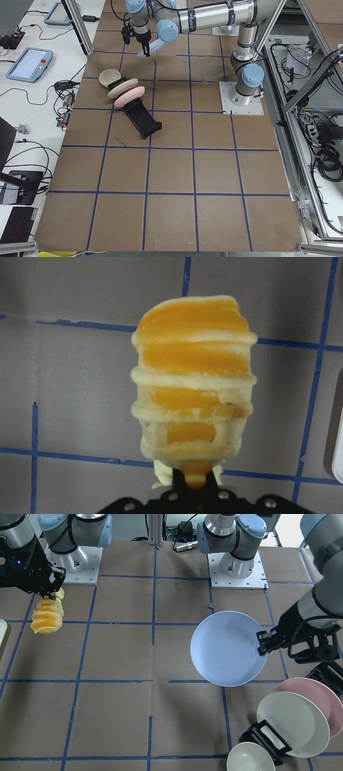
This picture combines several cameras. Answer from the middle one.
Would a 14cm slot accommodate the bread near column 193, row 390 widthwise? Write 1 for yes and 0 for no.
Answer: 1
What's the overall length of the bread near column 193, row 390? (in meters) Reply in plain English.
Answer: Judging from the image, the bread near column 193, row 390 is about 0.109m long.
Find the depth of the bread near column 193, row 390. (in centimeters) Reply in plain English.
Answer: The camera sees the bread near column 193, row 390 at a depth of 13.9cm.
